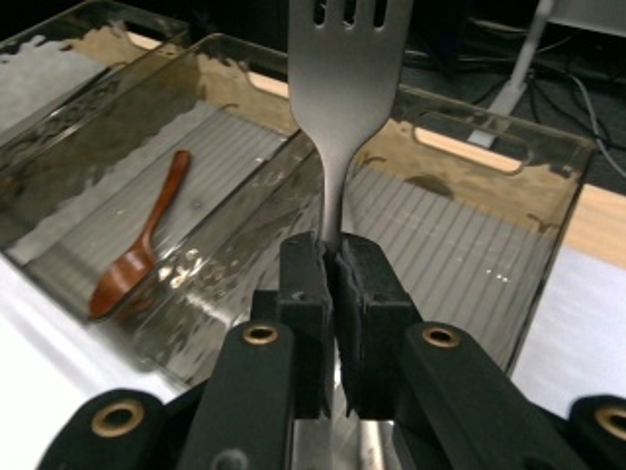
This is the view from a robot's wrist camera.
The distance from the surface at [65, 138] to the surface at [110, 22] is 23.8 centimetres.
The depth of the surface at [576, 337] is 27.8 centimetres.
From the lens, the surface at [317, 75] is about 9.4 centimetres away.
